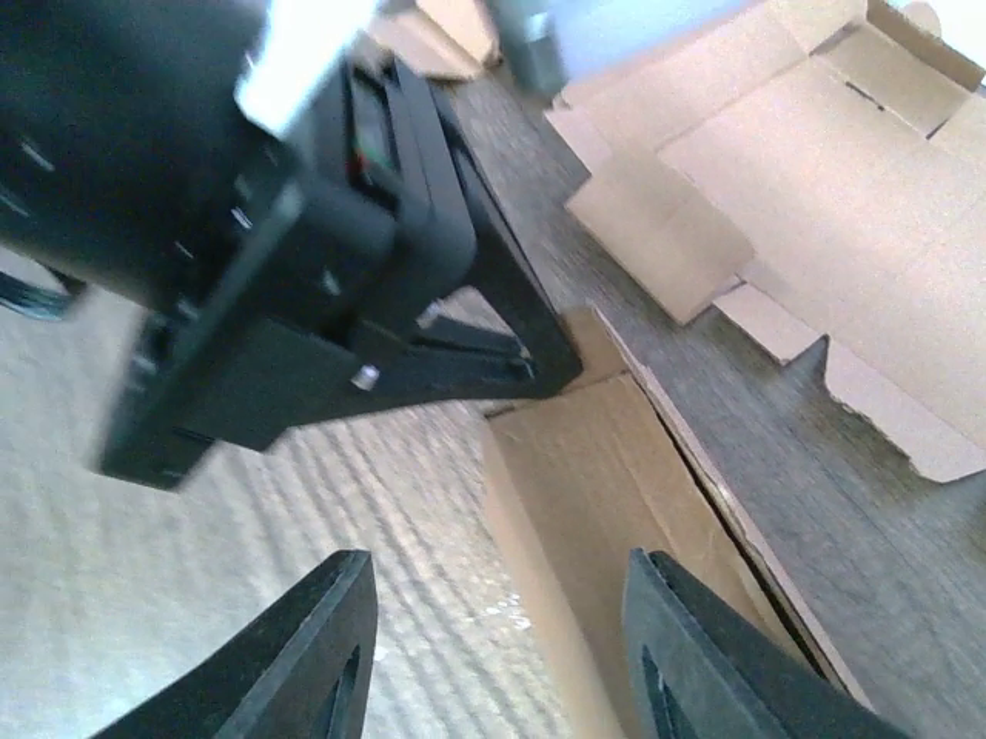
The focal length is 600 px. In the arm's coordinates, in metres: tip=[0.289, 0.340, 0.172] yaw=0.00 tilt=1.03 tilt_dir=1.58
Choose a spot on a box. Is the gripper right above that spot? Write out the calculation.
Box: at (596, 470)
Where the gripper would land: (506, 690)
Offset right in the picture ~ 0.026 m
Offset up in the picture ~ 0.045 m
Picture right, in the arm's axes = (cos(yaw), sin(yaw)) = (cos(0.00), sin(0.00)) = (1.000, 0.000)
Picture up, in the arm's axes = (-sin(yaw), cos(yaw)) = (0.000, 1.000)
Move = offset right * picture right + offset up * picture up = 0.026 * (1.000, 0.000) + 0.045 * (0.000, 1.000) = (0.026, 0.045) m
New position = tip + move = (0.289, 0.340) + (0.026, 0.045) = (0.315, 0.385) m
Length of the move = sqrt(0.026**2 + 0.045**2) = 0.052 m
Lined up (within 0.02 m)? 0.052 >= 0.02, so no
